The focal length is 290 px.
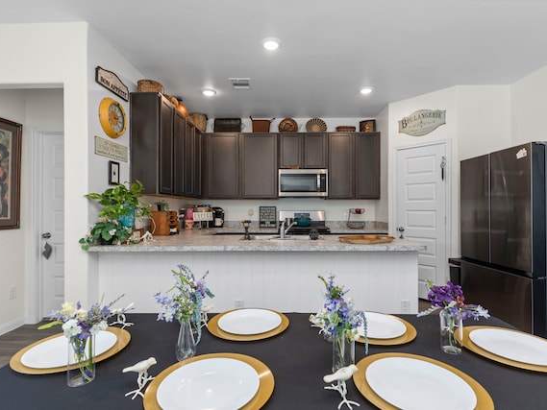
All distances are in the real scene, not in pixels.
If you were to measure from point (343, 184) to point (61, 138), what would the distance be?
348 cm

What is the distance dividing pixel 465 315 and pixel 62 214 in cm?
362

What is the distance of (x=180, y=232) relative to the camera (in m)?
3.39

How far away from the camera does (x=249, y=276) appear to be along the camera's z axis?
2.26m

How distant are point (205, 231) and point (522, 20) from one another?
143 inches

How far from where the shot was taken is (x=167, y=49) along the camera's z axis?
101 inches

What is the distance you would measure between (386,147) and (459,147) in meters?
0.89

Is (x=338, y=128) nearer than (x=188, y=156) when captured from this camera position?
No

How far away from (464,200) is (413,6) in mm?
1989

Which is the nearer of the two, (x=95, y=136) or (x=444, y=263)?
(x=95, y=136)

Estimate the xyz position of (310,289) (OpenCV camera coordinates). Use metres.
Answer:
(0.28, 0.65, 2.24)

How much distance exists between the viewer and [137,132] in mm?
2707

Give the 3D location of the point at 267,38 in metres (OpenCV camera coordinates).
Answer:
(-0.05, -1.35, 2.38)

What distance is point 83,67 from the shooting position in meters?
2.18

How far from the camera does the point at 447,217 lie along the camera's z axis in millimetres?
3427

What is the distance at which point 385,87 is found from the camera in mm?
3388

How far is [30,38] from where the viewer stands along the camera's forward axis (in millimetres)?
2187

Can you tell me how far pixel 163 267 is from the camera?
228 centimetres

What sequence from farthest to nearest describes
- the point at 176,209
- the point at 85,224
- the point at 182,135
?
the point at 176,209
the point at 182,135
the point at 85,224

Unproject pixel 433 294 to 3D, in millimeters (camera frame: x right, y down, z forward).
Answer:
(520, 291, 941)

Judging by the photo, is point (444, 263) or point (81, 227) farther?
point (444, 263)

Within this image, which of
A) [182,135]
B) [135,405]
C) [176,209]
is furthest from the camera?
[176,209]

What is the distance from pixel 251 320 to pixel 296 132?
11.4 feet
